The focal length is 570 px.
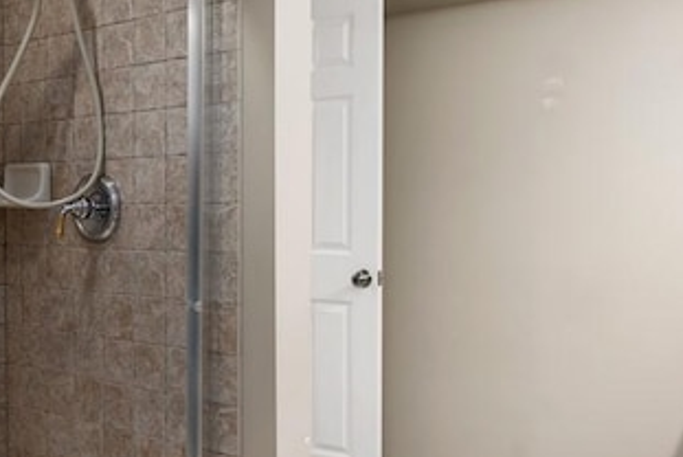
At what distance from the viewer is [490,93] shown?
2236 millimetres

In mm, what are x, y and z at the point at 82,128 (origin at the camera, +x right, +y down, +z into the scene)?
(-663, -266, 1628)

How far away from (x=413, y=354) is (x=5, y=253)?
4.95 ft

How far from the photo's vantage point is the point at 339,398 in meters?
2.32

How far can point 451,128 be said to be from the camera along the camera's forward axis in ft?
7.68

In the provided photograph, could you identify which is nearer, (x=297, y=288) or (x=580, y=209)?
(x=297, y=288)

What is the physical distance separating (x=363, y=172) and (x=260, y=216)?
0.95 m

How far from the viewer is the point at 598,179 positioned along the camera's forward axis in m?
2.01

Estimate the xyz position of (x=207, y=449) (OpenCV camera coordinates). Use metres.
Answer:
(-0.30, 0.52, 1.43)

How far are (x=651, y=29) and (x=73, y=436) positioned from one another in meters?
2.25

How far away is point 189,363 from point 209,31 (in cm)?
78

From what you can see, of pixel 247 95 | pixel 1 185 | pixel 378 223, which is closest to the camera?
pixel 247 95

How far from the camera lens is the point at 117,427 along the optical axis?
5.26ft

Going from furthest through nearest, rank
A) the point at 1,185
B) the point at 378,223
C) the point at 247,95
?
the point at 378,223 > the point at 1,185 > the point at 247,95

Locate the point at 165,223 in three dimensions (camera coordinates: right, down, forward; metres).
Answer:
(-0.41, -0.02, 1.48)

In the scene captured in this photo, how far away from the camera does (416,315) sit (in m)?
2.46

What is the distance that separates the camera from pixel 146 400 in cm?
154

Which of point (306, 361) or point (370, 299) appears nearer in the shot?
point (306, 361)

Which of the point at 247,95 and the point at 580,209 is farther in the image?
the point at 580,209

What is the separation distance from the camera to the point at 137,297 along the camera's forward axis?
1.54 m

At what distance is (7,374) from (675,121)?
229 centimetres

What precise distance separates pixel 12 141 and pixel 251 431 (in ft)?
3.54

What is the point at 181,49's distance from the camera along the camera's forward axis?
142 centimetres
